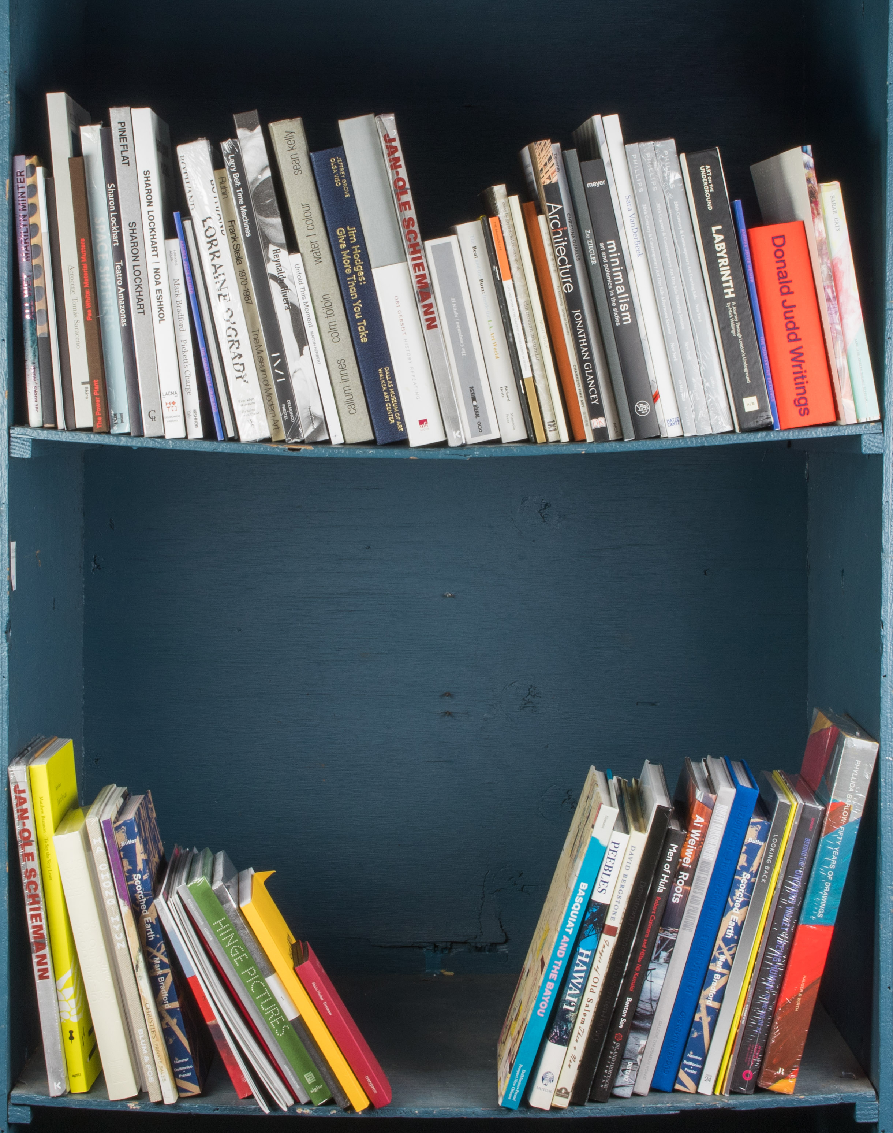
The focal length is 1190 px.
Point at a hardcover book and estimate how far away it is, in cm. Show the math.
Position in the image: (818, 888)
Edge pixels: (778, 1092), (852, 722)
Size in pixels = √((852 − 778)² + (1092 − 722)²) = 377 px
Actual size ≈ 31.7 cm
Depth = focal length × actual size ÷ size in pixels = 1190 × 31.7 ÷ 377 = 100.1 cm
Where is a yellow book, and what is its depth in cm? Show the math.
Position in the image: (59, 927)
Edge pixels: (49, 747), (79, 1090)
Size in pixels = √((79 − 49)² + (1090 − 747)²) = 344 px
Actual size ≈ 29.2 cm
Depth = focal length × actual size ÷ size in pixels = 1190 × 29.2 ÷ 344 = 101.0 cm
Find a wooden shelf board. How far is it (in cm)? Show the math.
Position in the image: (444, 456)
Edge pixels: (16, 449), (878, 435)
Size in pixels = √((878 − 16)² + (449 − 435)²) = 862 px
Actual size ≈ 72.1 cm
Depth = focal length × actual size ÷ size in pixels = 1190 × 72.1 ÷ 862 = 99.5 cm
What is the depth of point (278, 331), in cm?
99.0
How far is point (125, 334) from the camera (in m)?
0.990
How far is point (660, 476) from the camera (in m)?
1.215
